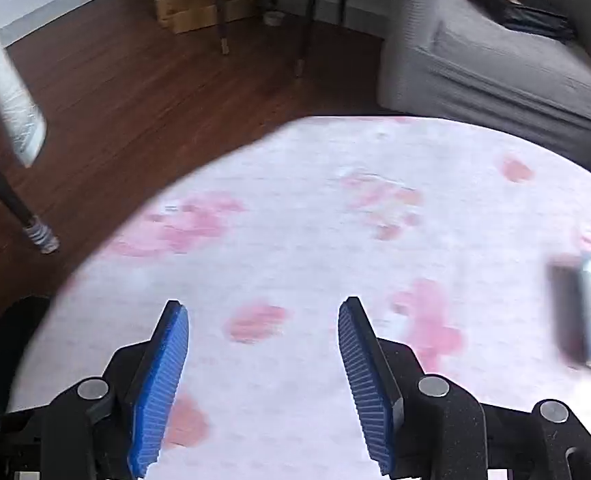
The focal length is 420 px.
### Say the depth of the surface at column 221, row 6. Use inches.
48.5 in

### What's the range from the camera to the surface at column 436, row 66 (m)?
0.864 m

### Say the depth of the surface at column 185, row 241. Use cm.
22.6 cm

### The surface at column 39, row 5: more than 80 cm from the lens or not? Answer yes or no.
yes

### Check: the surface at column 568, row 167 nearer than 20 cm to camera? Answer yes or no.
no

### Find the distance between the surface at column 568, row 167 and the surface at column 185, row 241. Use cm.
30.4 cm

